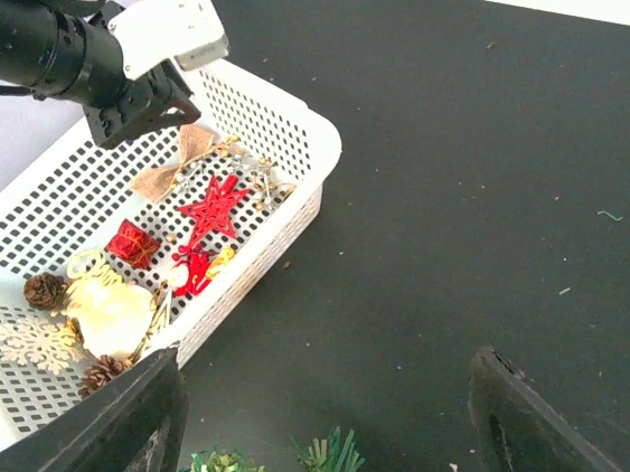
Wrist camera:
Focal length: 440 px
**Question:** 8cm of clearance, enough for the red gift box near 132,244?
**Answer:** yes

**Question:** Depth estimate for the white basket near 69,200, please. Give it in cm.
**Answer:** The white basket near 69,200 sits about 45.7cm away.

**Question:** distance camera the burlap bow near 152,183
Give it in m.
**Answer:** The depth is 0.491m.

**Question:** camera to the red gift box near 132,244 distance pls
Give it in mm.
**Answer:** Looks like 436mm.

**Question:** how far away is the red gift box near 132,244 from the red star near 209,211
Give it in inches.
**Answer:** About 3.3in.

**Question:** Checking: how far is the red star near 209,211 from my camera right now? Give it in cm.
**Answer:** It's 46.8cm away.

